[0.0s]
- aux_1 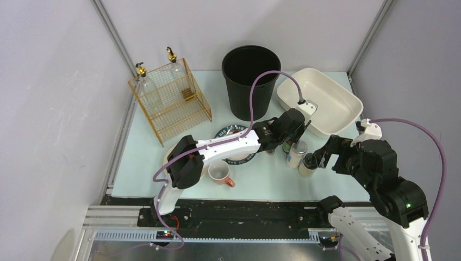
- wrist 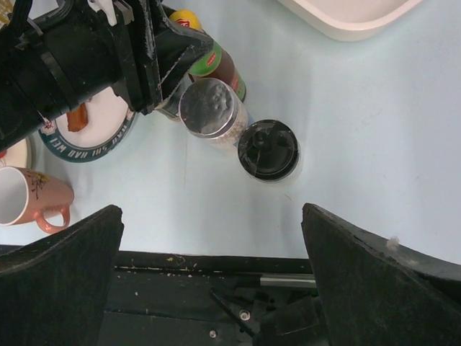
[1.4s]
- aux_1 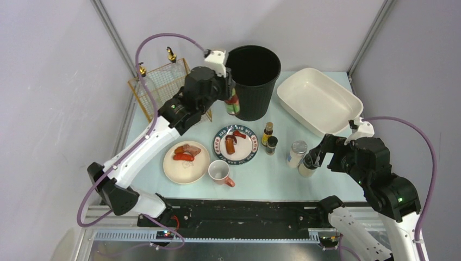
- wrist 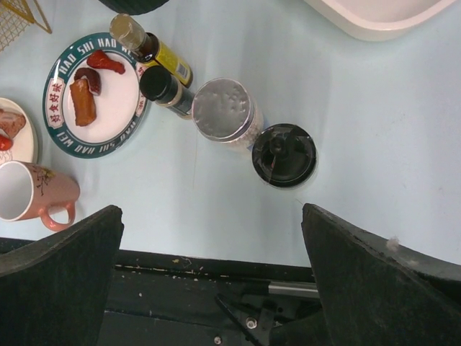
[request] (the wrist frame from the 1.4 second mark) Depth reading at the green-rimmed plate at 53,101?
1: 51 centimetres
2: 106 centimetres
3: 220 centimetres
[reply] 1
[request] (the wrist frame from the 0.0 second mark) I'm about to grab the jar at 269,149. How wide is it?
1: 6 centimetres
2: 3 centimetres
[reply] 1
